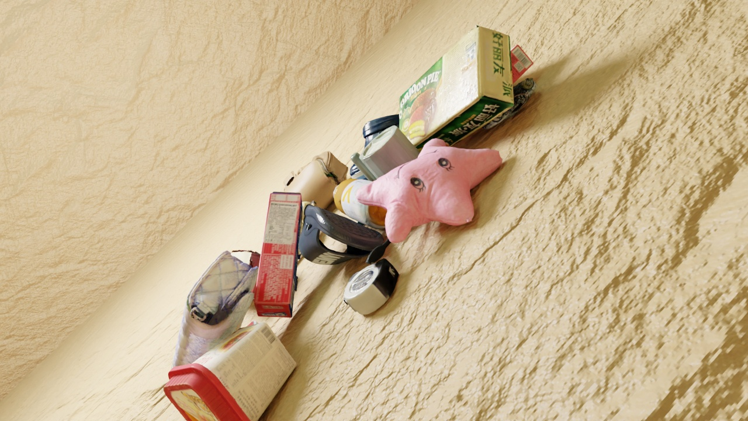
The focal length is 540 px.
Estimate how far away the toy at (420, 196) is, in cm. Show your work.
Endpoints: (384, 230), (498, 151)
Actual size ≈ 18.4 cm
Apparent size = √((498 - 384)² + (230 - 151)²) = 139 px
Distance = focal length · actual size / apparent size = 540 · 18.4 / 139 = 71.5 cm
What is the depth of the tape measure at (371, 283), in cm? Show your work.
Endpoints: (392, 265), (350, 307)
Actual size ≈ 7.6 cm
Apparent size = √((392 - 350)² + (307 - 265)²) = 59 px
Distance = focal length · actual size / apparent size = 540 · 7.6 / 59 = 69.6 cm
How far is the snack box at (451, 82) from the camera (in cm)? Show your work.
Endpoints: (403, 133), (508, 36)
Actual size ≈ 22.3 cm
Apparent size = √((508 - 403)² + (133 - 36)²) = 143 px
Distance = focal length · actual size / apparent size = 540 · 22.3 / 143 = 84.2 cm
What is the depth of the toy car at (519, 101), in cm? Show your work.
Endpoints: (527, 78), (489, 129)
Actual size ≈ 9.7 cm
Apparent size = √((527 - 489)² + (129 - 78)²) = 64 px
Distance = focal length · actual size / apparent size = 540 · 9.7 / 64 = 81.8 cm
